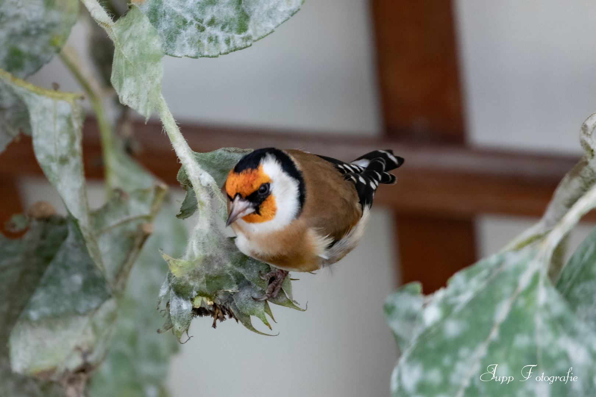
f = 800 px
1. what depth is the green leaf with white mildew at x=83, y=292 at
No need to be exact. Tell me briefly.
Somewhere near 351 millimeters.
